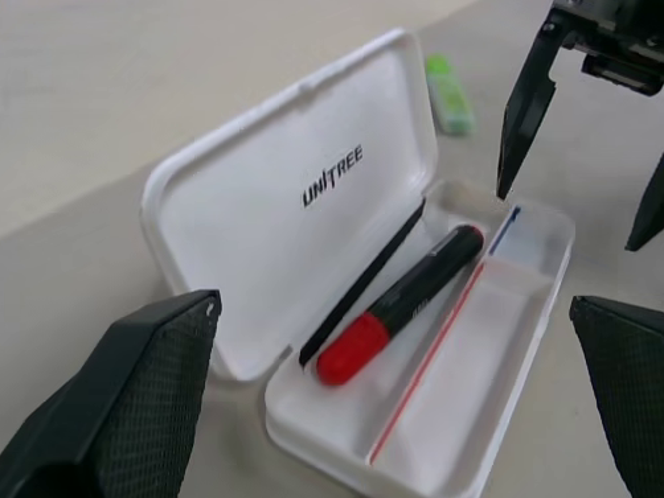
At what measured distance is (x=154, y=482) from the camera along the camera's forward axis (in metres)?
0.069

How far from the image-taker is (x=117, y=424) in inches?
2.40

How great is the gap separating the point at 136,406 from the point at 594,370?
77 millimetres

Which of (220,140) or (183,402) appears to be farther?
(220,140)

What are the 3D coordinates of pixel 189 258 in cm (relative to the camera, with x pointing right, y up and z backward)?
(-3.6, -0.3, -13.4)

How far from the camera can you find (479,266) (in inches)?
8.67

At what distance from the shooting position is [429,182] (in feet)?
0.859

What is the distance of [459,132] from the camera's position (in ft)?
1.090

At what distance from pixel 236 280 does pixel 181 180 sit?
0.115ft

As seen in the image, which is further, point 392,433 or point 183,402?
point 392,433

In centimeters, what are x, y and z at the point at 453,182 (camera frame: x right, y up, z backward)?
(6.3, 3.4, -26.8)

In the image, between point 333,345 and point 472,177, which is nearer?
point 333,345

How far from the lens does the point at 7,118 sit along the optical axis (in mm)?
363

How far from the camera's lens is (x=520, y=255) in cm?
23.7

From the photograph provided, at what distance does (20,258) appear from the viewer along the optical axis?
0.243 m

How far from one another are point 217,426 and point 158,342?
4.44 inches

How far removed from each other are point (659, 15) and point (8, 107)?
393 mm

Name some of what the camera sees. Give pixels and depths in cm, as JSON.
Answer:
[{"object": "red marker", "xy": [398, 304], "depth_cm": 19.0}, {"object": "green marker", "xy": [449, 91], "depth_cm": 36.6}]
